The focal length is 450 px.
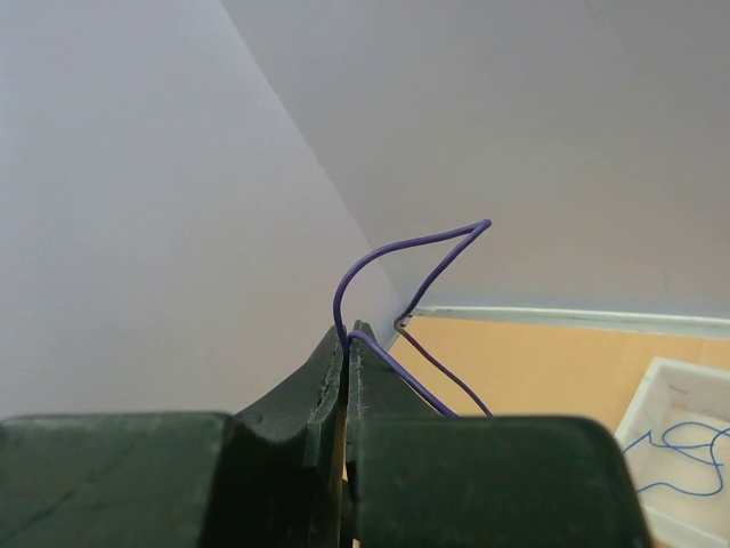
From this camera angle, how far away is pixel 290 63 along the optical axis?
2.353 ft

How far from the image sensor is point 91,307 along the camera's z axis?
1.942ft

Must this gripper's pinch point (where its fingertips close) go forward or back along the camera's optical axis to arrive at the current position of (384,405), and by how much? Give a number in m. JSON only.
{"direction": "back", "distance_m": 0.067}

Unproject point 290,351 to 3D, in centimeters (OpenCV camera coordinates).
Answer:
(-13.7, 13.1, 80.7)

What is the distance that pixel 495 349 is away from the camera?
2.480 ft

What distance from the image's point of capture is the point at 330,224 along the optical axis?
863mm

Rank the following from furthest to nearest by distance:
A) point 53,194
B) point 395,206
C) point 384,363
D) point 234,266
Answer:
1. point 395,206
2. point 234,266
3. point 53,194
4. point 384,363

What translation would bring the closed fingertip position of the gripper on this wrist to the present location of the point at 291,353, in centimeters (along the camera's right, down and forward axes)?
(-13.0, 11.6, 65.8)

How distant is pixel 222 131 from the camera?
2.328ft

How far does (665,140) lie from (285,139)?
566 mm

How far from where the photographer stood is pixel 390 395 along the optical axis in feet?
0.28

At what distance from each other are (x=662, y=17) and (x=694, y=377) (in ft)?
1.21

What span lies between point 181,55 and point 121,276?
337mm

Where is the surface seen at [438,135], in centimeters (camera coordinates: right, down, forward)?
(10.4, -20.7, 65.5)

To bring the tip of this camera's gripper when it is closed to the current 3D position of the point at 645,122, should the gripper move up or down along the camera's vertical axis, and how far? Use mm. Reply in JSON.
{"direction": "up", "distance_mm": 189}

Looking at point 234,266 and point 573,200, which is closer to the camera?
point 573,200

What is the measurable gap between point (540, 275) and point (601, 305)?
4.05 inches

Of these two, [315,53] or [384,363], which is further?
[315,53]

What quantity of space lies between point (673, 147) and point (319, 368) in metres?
0.55

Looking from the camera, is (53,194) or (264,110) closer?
(53,194)

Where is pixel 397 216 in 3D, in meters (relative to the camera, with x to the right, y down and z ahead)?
(0.056, -0.113, 0.834)

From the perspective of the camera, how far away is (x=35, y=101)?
0.54m

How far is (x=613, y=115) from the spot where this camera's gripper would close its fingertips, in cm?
49.6

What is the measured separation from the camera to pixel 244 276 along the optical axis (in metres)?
0.74

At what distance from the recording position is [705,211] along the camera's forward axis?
520 mm

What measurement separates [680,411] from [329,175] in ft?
2.15

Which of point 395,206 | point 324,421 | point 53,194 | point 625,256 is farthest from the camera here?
point 395,206
